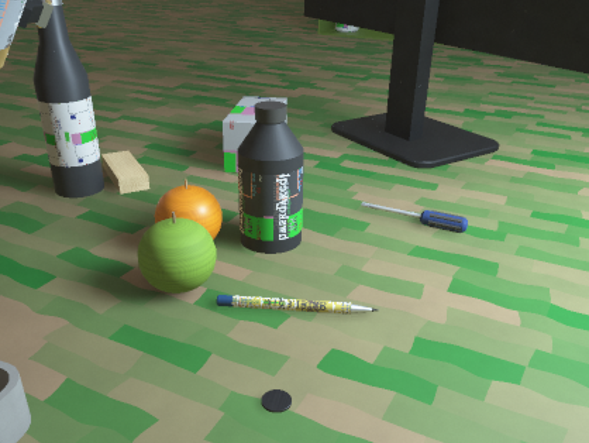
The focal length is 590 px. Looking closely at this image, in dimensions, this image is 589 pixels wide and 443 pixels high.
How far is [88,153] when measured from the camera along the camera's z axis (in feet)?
2.275

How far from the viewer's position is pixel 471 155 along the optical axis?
0.846 meters

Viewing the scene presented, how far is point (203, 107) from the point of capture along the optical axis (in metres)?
1.076

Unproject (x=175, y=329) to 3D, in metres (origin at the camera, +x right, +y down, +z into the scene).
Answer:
(-0.098, 0.088, 0.472)

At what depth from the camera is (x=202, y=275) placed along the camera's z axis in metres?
0.501

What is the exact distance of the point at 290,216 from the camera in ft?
1.900

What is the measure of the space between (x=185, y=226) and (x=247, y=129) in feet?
0.943

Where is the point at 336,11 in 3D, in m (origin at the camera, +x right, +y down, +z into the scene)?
(0.068, -0.348, 1.003)

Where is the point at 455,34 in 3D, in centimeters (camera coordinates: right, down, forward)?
(21.3, -24.7, 80.4)

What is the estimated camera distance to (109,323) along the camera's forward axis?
1.564ft

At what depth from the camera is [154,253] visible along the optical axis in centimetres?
48.6

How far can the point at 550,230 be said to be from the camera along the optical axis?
64.7 centimetres

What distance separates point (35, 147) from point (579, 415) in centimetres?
78.7

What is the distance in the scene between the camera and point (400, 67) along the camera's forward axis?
2.840 ft
